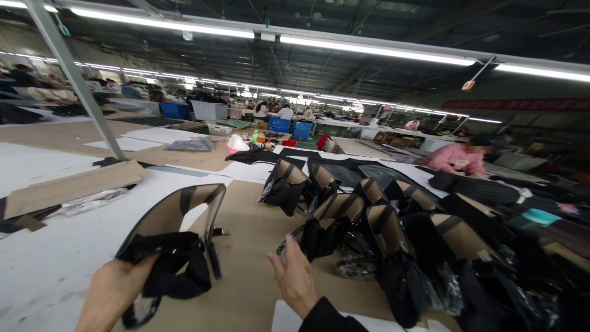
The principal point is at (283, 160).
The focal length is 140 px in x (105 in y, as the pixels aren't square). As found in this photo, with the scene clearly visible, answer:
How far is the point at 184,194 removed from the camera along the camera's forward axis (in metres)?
0.369

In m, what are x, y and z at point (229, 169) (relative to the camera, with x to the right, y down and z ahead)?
(-0.379, 0.083, 1.011)

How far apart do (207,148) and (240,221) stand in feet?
3.199

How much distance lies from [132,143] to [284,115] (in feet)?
14.215

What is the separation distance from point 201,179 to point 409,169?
2102mm

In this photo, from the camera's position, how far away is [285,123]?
426.1 cm

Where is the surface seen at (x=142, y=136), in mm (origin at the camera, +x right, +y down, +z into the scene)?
(-1439, -316, 1454)

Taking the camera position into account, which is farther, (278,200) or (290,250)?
(278,200)

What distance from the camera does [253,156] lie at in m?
1.209

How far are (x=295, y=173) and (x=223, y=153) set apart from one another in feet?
2.684

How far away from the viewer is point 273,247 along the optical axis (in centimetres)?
49.0

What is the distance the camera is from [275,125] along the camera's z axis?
407.0 centimetres

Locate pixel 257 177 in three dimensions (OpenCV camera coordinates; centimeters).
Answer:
(-17.0, 15.5, 94.8)

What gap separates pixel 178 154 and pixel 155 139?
581mm

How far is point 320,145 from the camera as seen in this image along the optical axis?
9.330 ft

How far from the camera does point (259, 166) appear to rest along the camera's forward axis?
1127 millimetres

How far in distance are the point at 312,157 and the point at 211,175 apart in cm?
95.1

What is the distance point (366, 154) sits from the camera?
1.857 meters

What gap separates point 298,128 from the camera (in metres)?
4.299
